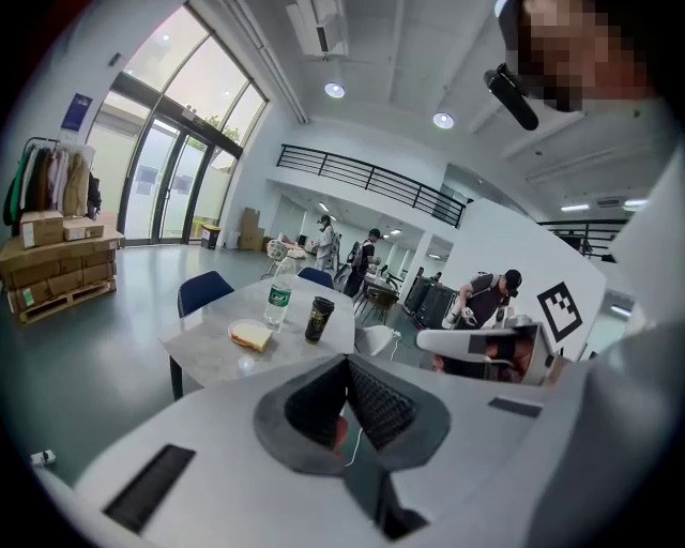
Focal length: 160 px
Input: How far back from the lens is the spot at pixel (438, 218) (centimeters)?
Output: Maybe 431.4 cm.
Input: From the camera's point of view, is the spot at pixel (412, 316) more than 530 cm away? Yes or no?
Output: No
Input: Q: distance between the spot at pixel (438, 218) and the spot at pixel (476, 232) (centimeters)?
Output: approx 130.4 cm
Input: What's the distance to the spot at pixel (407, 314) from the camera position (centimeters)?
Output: Roughly 419.5 cm.
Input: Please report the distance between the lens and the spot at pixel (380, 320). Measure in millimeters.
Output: Around 3173 mm.
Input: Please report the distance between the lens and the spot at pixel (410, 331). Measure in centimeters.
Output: 312.7 cm from the camera.
